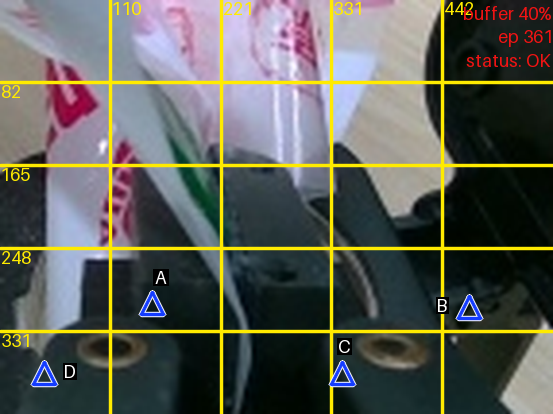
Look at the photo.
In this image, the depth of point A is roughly 0.080 metres.
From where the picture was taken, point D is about 0.068 metres away.
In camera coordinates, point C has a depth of 0.071 metres.
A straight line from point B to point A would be 0.079 metres long.
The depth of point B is 0.146 metres.
